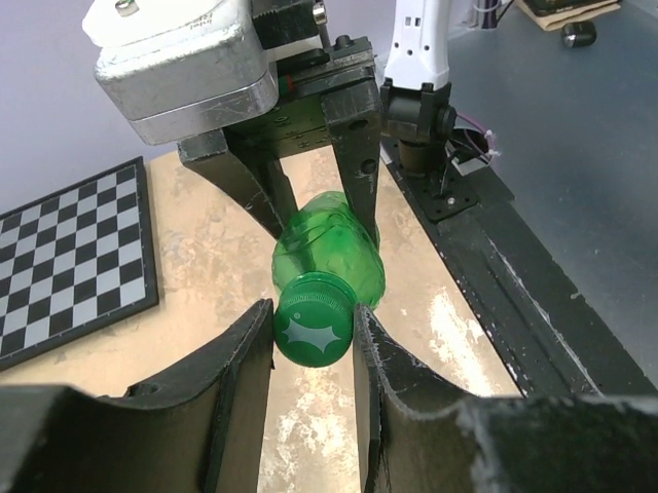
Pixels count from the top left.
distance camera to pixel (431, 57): 421 millimetres.
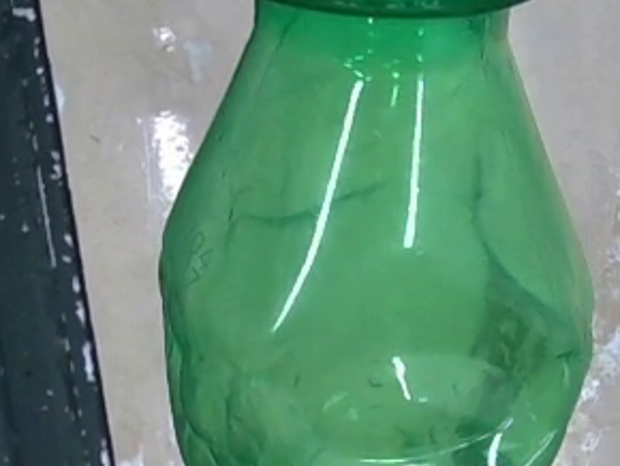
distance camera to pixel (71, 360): 388 millimetres.
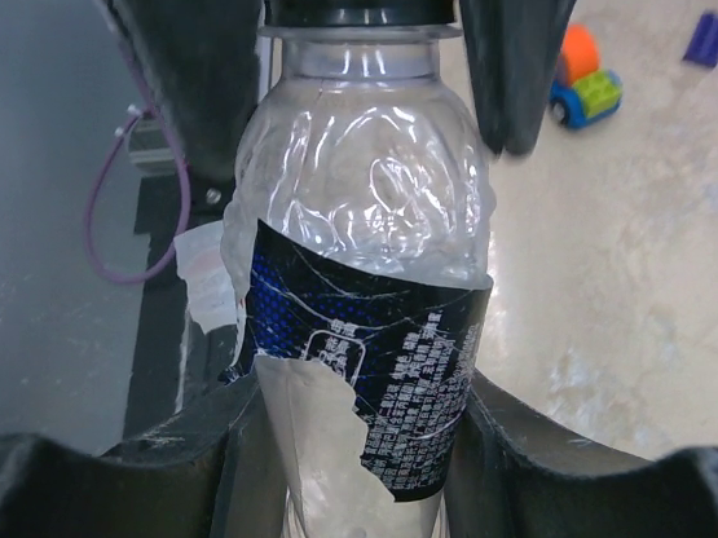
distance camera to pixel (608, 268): 439 millimetres.
